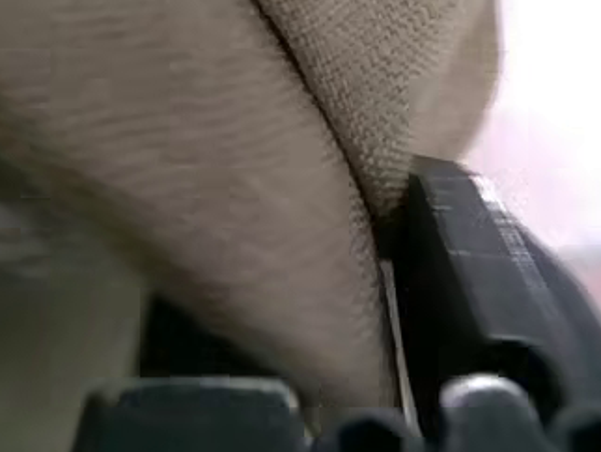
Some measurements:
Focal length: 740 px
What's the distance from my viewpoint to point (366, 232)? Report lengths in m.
0.078m
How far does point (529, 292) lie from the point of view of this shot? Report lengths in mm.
69mm
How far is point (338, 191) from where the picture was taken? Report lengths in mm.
74mm
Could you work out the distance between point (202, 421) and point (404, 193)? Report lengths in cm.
3.5cm
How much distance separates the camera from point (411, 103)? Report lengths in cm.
8.1cm
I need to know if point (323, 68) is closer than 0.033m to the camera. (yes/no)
no
